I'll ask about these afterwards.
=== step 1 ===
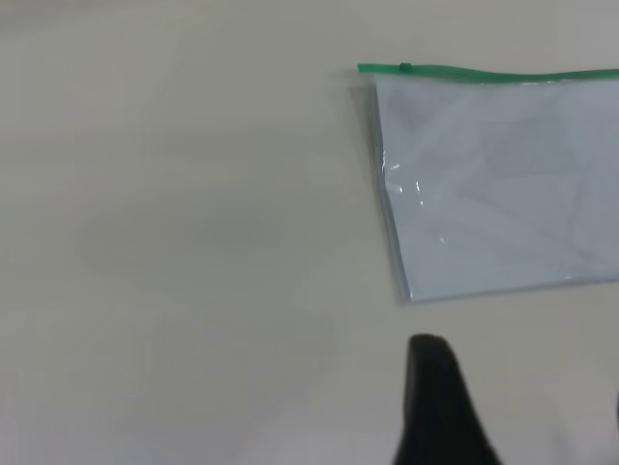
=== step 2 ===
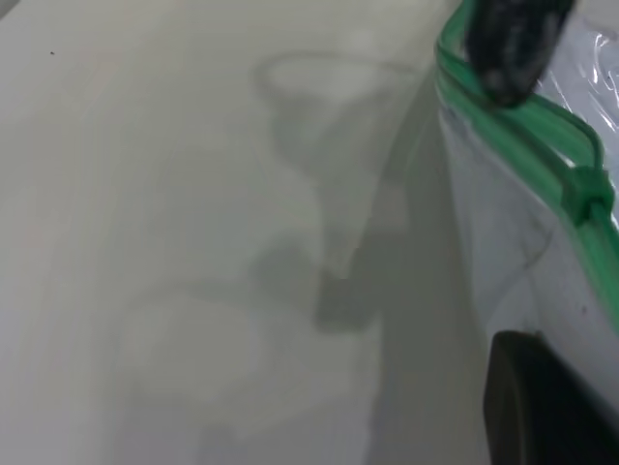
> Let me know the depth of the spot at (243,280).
Depth: 21.5 cm.
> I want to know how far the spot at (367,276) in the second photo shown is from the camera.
It's roughly 22.0 cm from the lens.
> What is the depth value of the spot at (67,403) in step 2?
18.4 cm from the camera.
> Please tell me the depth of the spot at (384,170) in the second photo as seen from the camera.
Close to 25.2 cm.
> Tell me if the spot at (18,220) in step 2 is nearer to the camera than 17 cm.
Nope
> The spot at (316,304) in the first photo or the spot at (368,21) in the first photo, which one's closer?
Closer: the spot at (316,304) in the first photo
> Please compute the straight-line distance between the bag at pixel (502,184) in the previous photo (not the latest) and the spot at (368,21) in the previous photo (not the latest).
It comes to 23.0 cm.
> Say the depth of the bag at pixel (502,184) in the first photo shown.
Approximately 57.1 cm.
